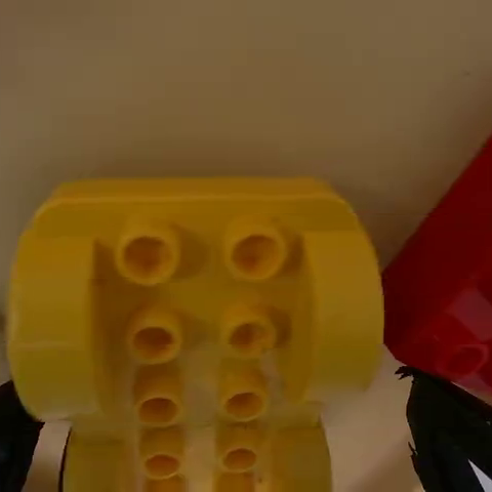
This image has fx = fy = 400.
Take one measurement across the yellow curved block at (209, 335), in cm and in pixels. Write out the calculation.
Real span ≈ 5.6 cm
Opposite edges: (8, 335), (381, 335)
Span in pixels = 381 − 8 = 373 px
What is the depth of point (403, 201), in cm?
8.5
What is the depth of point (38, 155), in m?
0.073
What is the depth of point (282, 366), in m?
0.076
